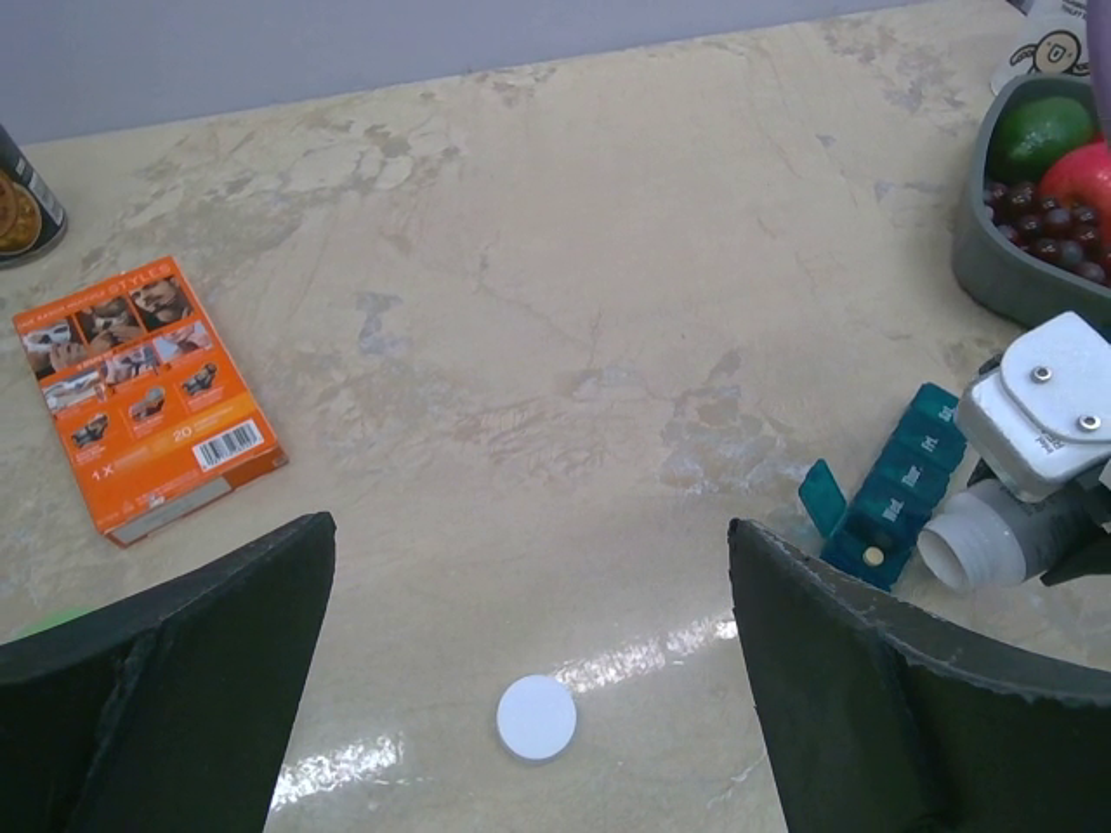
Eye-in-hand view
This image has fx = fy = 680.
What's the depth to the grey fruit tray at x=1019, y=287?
45.6 cm

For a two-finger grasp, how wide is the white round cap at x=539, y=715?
3.8 cm

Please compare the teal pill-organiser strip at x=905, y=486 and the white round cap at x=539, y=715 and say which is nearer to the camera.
the white round cap

